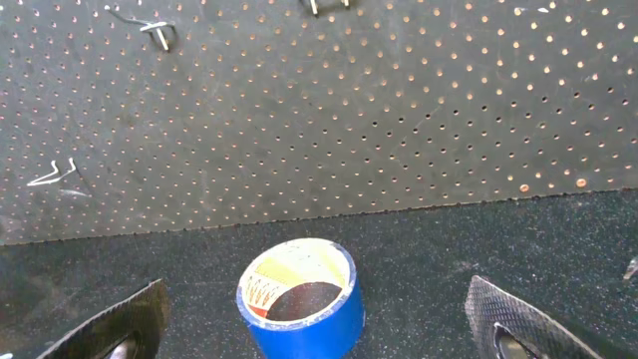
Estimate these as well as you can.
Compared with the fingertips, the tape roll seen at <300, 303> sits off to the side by 0.7 in left.
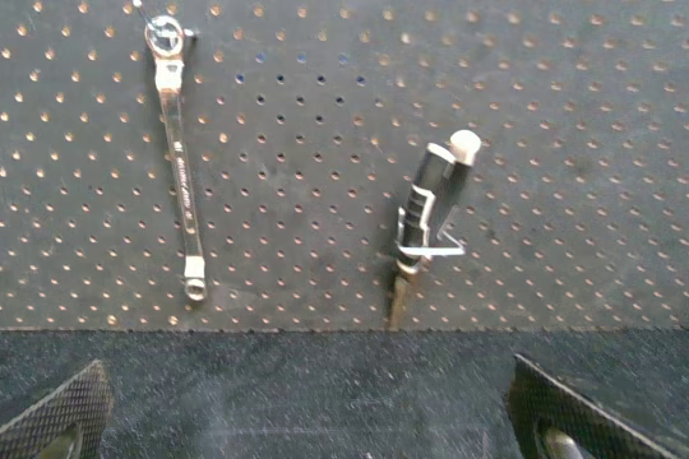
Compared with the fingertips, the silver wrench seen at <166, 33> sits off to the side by 3.5 in left.
